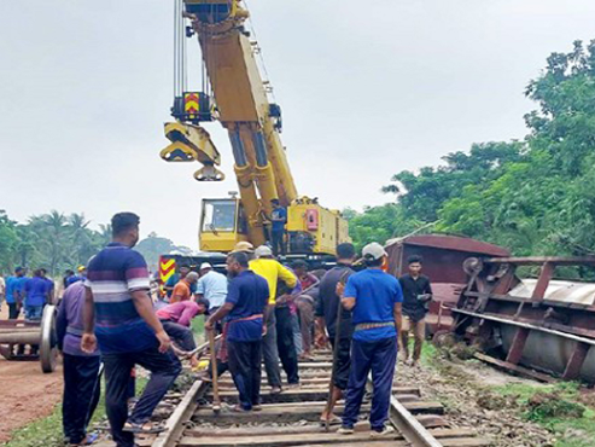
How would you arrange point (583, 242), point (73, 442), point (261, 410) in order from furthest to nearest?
1. point (583, 242)
2. point (261, 410)
3. point (73, 442)

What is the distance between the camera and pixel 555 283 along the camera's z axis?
10940mm

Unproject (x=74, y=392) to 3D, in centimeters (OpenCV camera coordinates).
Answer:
(-189, 143, 567)

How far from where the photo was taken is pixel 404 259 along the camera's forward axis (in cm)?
1364

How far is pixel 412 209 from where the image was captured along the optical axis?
3803 centimetres

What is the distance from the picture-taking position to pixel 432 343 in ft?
40.0

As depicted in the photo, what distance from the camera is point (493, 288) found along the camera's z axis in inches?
461

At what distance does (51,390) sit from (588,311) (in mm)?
7229

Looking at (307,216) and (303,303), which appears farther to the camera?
(307,216)

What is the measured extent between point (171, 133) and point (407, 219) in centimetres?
2687

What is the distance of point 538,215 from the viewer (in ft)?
64.7

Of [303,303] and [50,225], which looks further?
[50,225]

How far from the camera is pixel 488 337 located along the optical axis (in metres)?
11.2

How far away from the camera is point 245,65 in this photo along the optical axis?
12.7m

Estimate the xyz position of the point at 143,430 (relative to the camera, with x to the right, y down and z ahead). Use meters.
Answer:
(-1.19, 1.59, 5.13)

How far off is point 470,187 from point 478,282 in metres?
19.5

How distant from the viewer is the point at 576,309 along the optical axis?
902cm

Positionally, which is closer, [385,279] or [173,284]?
[385,279]

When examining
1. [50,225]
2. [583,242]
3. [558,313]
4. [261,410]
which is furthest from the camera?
[50,225]

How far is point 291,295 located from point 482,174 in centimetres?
3068

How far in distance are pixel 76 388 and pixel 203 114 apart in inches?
306

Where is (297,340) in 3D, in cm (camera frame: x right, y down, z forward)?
(0, 172, 977)

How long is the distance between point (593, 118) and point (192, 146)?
10.6m
